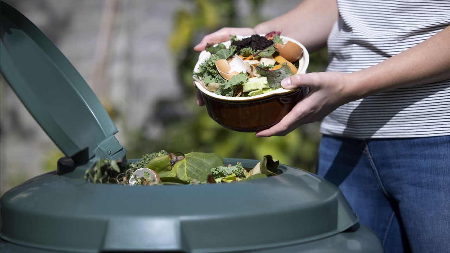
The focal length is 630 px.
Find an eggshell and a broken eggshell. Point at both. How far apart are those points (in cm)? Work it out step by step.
Eggshell: pixel (141, 175), depth ≈ 106.4 cm
Broken eggshell: pixel (230, 67), depth ≈ 116.1 cm
Difference in the image plane ≈ 24.5 cm
Depth difference = 116.1 − 106.4 = 9.7 cm
Distance = √(difference in the image plane² + depth difference²) = √(24.5² + 9.7²) = 26.4 cm
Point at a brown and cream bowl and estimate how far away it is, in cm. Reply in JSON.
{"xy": [252, 105], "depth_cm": 112.0}
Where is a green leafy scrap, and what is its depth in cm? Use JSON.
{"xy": [197, 166], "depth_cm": 111.3}
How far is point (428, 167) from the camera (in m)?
1.165
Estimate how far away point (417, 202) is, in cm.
117.7
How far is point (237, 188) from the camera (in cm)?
93.4
